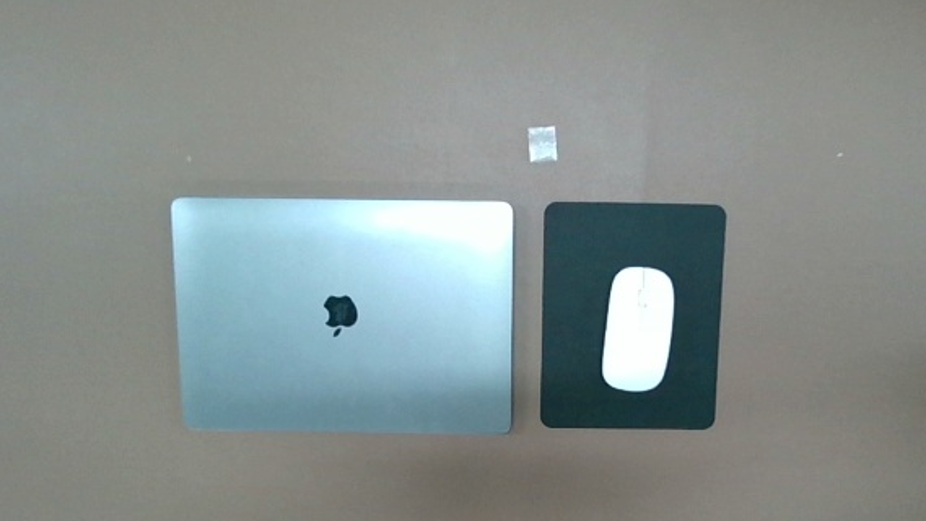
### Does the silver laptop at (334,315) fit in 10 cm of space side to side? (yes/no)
No

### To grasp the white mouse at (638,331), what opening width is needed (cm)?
6.0

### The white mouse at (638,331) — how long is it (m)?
0.115

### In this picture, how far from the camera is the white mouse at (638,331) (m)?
0.578

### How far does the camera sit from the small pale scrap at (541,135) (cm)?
55.5

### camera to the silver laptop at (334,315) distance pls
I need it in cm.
56.9

